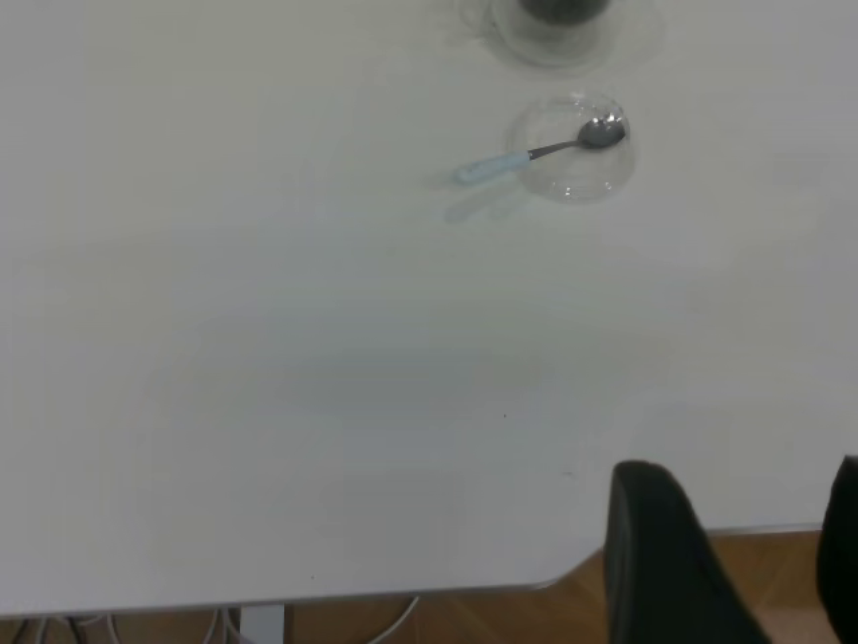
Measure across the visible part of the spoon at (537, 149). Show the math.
True size ≈ 11.9 cm
Opposite edges: (456, 171), (623, 127)
Size in pixels = sqrt((623 - 456)^2 + (171 - 127)^2) = 173 px
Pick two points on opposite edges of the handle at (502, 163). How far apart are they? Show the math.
True size ≈ 5.2 cm
Opposite edges: (456, 179), (528, 155)
Size in pixels = sqrt((528 - 456)^2 + (179 - 155)^2) = 76 px
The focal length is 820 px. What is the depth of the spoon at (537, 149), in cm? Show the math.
Depth = focal length * true size / size in pixels = 820 * 11.9 / 173 = 56.4 cm
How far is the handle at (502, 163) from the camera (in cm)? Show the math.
Depth = focal length * true size / size in pixels = 820 * 5.2 / 76 = 56.1 cm
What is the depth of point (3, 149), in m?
0.552
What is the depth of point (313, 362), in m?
0.493
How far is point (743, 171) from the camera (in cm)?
55.7
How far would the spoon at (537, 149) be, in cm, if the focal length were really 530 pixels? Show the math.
Depth = focal length * true size / size in pixels = 530 * 11.9 / 173 = 36.5 cm
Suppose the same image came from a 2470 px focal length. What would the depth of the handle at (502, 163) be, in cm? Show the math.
Depth = focal length * true size / size in pixels = 2470 * 5.2 / 76 = 169.0 cm
